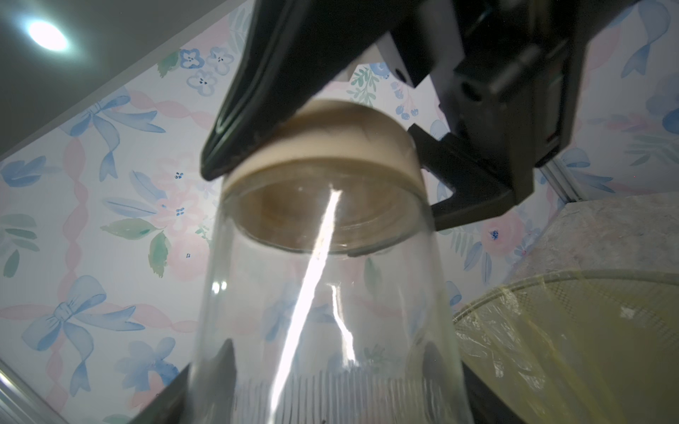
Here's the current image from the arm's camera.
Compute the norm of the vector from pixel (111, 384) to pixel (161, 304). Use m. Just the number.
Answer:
0.156
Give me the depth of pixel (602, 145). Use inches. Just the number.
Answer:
22.8
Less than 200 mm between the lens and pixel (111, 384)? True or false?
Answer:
false
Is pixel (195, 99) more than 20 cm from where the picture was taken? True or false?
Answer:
true
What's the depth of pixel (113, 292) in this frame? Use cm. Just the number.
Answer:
46.9
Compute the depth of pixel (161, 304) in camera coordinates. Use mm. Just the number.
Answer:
486
